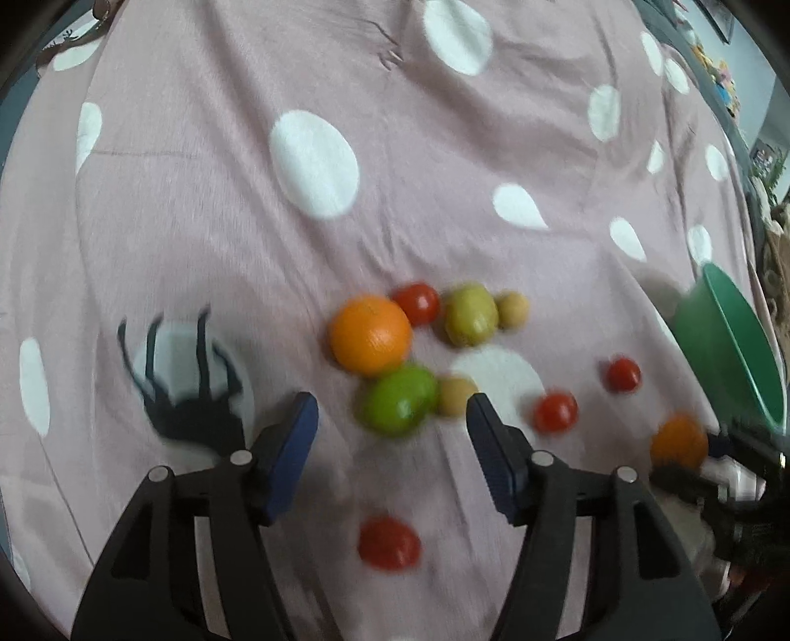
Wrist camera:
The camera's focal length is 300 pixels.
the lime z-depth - 13.9cm
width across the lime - 3.1cm
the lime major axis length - 4.3cm
